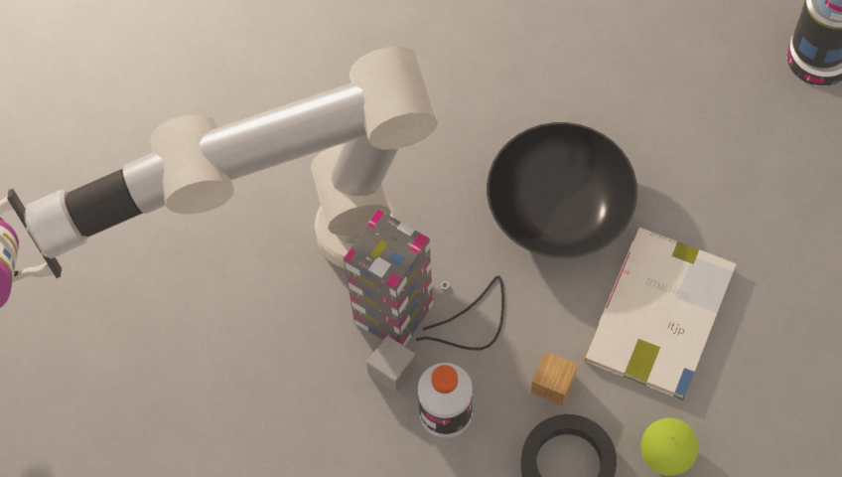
spatial distance the box at pixel (389, 278) to the bottle at pixel (445, 399) (m): 0.16
distance from the spot at (521, 210) to the cube at pixel (553, 378) (m): 0.24
the bottle at pixel (445, 399) depth (from camera) (m): 1.95
Euclidean the book at pixel (659, 313)–the spot at (566, 159) (m): 0.23
the box at pixel (389, 278) z distance from camera (m): 1.90
spatial distance the spot at (667, 376) to the spot at (660, 418) (m): 0.05
